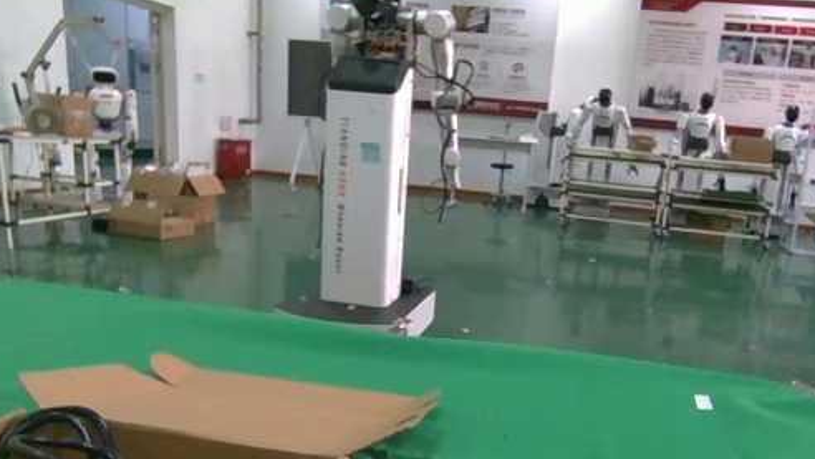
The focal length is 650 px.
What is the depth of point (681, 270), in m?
4.846
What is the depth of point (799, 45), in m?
6.259
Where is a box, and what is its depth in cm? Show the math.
Location: (747, 148)
Edges: (731, 148), (773, 152)
Size in the image = √((773 − 731)² + (152 − 148)²) = 42 px
Actual size ≈ 37.9 cm
Distance = focal length × actual size ÷ size in the image = 650 × 37.9 ÷ 42 = 586.5 cm
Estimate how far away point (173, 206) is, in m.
4.841
